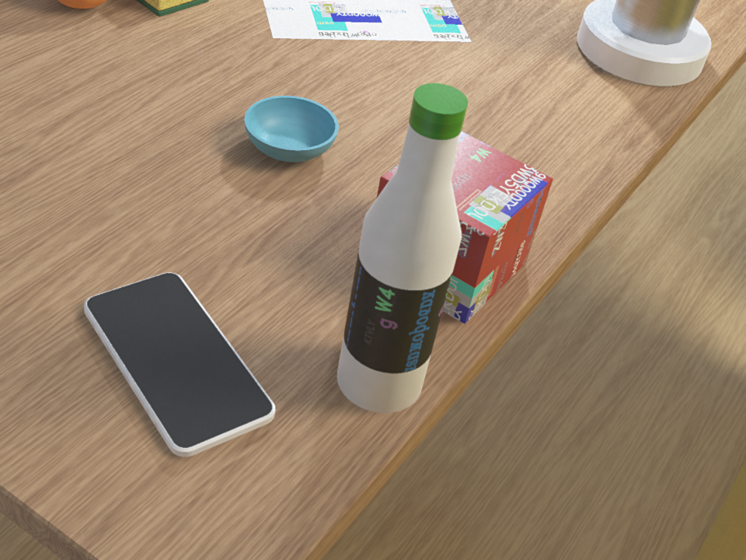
The bowl at column 291, row 127 has a depth from the camera of 91 cm.
The picture puts the point at column 359, row 2 at a depth of 110 cm.
The phone at column 179, row 363 is at a depth of 68 cm.
The estimated depth of the bottle at column 405, row 261 from the camera is 60 cm.
Seen from the camera, the point at column 334, row 407 lies at a depth of 69 cm.
The point at column 501, row 472 sits 166 cm from the camera.
